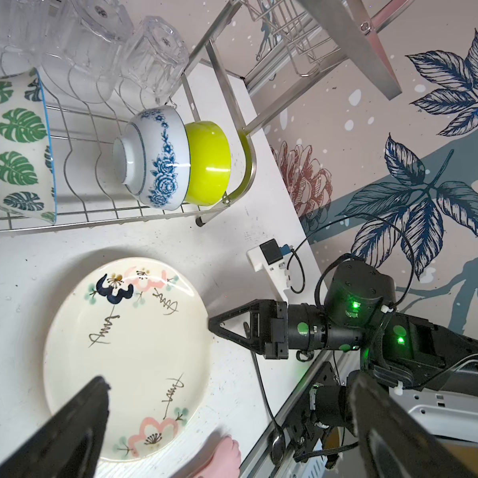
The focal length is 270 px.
Input: Does the left side of the frame lie nearer to the drawing-decorated white plate at (128, 332) than the right side does?
Output: yes
Input: If the camera turned away from the drawing-decorated white plate at (128, 332) by mistake, from which edge of the view would the drawing-decorated white plate at (128, 332) leave, right or left?
Output: left
Input: Which way should the gripper drift, right or left, to steer clear of the dish rack at (83, 122)?
Output: right
Input: In a list sorted by decreasing x-coordinate, would an object exactly at the image centre come after or before the blue-white bowl at (152, 155)?
Output: before
